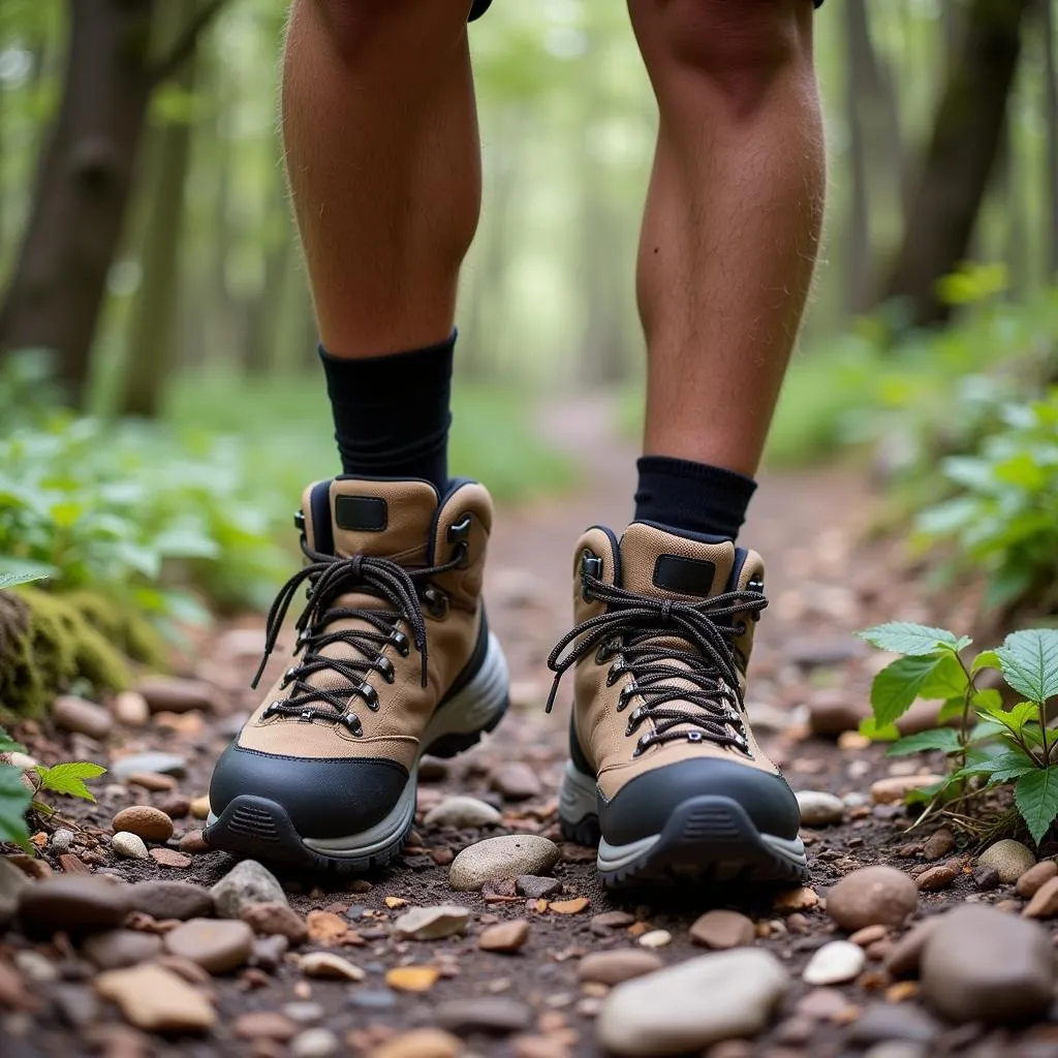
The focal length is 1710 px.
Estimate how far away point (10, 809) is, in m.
0.799
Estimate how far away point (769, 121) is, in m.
1.021
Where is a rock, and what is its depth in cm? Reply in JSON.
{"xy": [987, 967], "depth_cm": 75.5}
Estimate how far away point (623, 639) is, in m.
1.003
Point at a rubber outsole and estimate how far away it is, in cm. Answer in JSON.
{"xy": [698, 850], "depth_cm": 86.7}
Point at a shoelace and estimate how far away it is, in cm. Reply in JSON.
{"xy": [360, 640], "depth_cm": 102.0}
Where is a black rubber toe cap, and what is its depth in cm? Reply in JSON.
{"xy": [311, 789], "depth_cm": 93.8}
